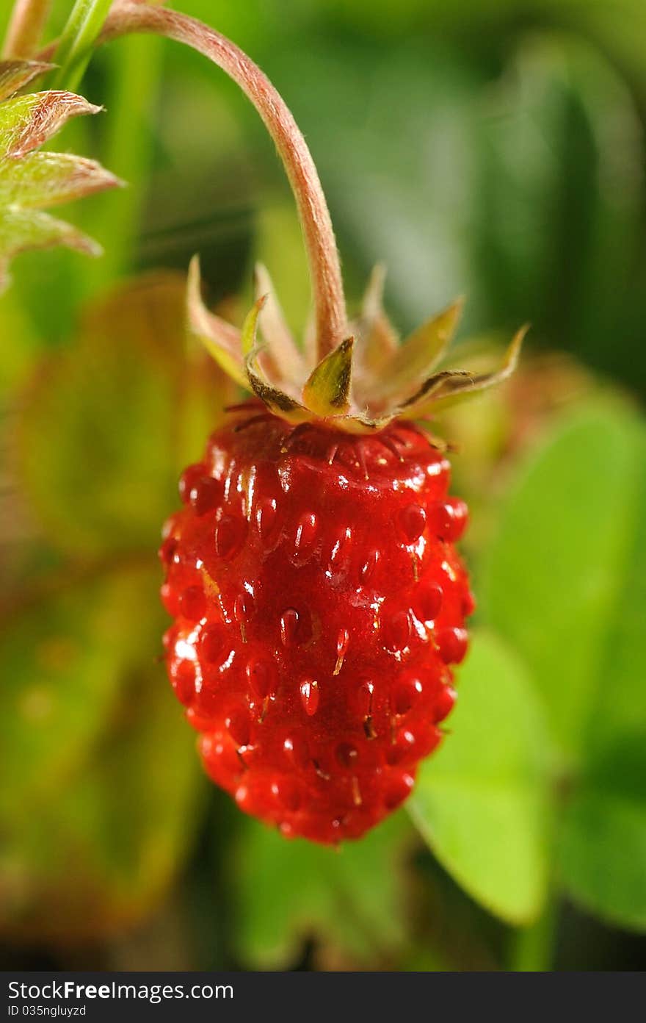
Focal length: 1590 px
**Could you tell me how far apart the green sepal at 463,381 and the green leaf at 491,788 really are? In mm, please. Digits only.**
22

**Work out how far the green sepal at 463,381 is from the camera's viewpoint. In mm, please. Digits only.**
54

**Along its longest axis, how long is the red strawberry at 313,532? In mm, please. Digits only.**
27

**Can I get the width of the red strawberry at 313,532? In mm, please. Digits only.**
10

